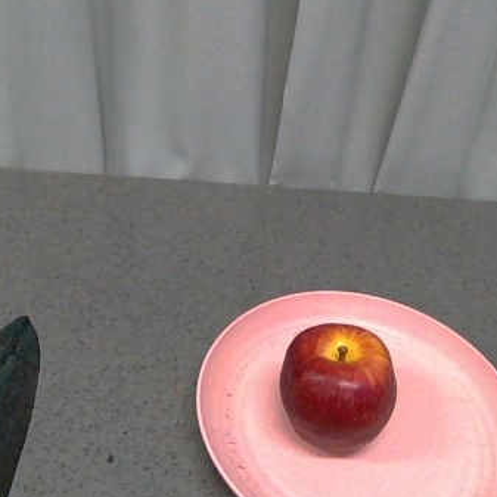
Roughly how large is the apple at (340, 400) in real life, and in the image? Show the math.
Actual size ≈ 8.3 cm
Endpoints: (325, 323), (351, 452)
Apparent size = √((351 - 325)² + (452 - 323)²) = 132 px
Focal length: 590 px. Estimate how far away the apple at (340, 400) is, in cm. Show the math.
Distance from the camera = focal length · actual size / apparent size = 590 · 8.3 / 132 = 37.1 cm
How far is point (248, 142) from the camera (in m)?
0.684
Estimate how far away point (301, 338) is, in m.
0.397
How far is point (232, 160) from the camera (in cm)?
69.9
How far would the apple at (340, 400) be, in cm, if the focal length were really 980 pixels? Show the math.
Distance from the camera = focal length · actual size / apparent size = 980 · 8.3 / 132 = 61.6 cm
